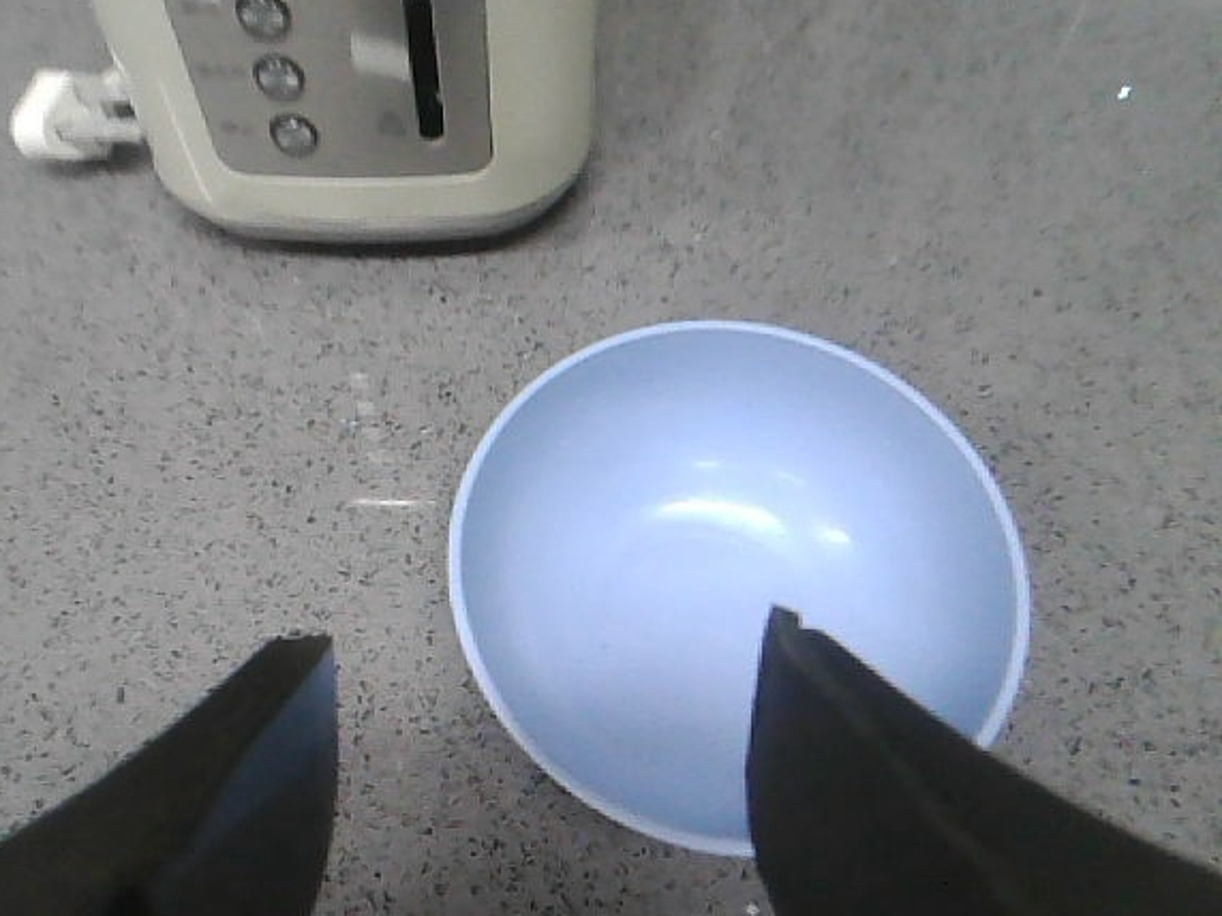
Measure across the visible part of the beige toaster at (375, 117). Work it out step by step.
Actual span ≈ 19.9 cm
Endpoints: (13, 117), (593, 117)
Span in the image = 593 − 13 = 580 px
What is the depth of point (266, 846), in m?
0.091
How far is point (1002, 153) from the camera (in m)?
0.389
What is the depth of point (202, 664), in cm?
29.1
